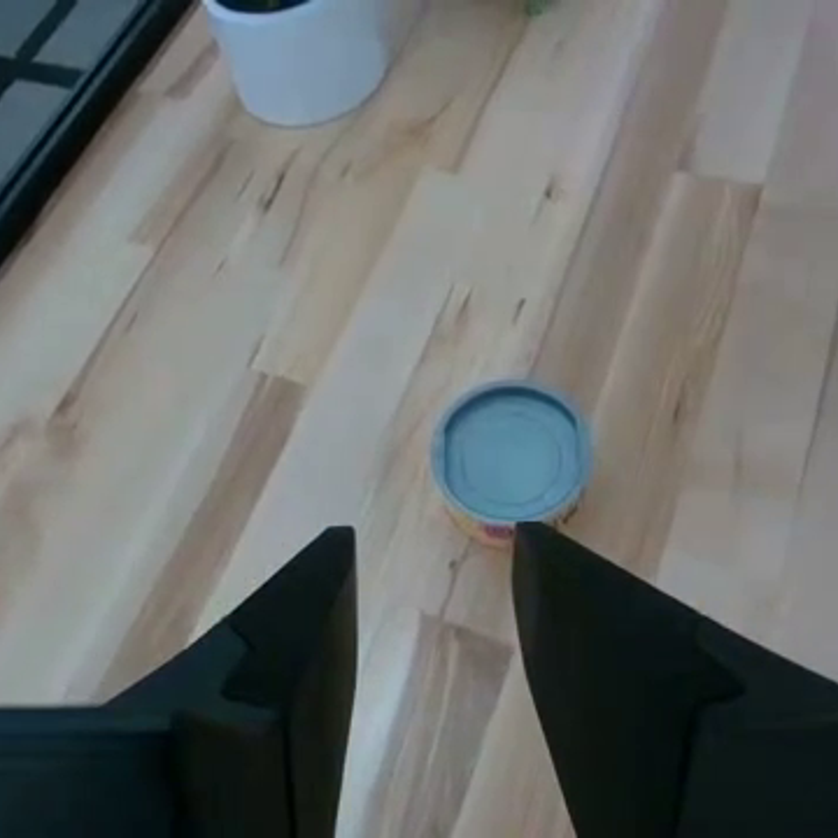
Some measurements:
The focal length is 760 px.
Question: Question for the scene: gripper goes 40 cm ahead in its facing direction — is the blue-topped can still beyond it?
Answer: No.

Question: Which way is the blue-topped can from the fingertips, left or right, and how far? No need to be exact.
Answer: Right 5 cm.

